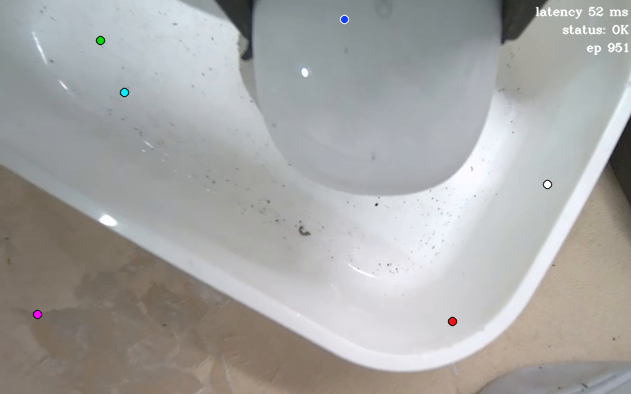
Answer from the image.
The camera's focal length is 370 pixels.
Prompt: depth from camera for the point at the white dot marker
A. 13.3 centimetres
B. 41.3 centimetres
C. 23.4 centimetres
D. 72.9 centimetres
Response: A

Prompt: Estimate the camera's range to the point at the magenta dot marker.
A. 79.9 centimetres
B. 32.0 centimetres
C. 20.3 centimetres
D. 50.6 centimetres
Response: C

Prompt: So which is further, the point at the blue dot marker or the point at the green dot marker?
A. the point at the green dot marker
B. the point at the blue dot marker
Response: A

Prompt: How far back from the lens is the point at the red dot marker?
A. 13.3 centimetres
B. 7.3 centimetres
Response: A

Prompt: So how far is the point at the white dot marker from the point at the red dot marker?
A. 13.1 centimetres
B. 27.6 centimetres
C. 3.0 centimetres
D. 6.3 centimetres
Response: D

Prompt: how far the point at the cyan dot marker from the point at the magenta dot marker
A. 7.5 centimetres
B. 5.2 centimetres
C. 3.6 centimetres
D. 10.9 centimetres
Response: D

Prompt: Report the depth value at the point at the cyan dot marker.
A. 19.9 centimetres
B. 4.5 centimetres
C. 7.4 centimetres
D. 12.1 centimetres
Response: A

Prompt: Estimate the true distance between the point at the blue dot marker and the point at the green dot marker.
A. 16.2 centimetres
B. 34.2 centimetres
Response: A

